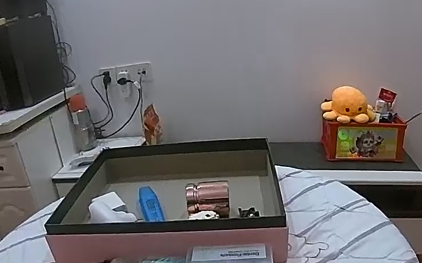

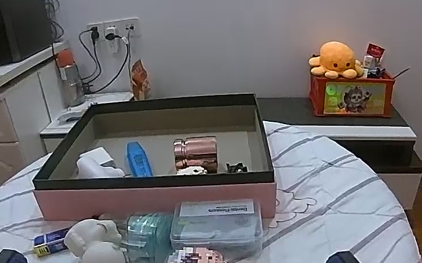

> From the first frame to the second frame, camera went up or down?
down
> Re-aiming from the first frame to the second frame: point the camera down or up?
down
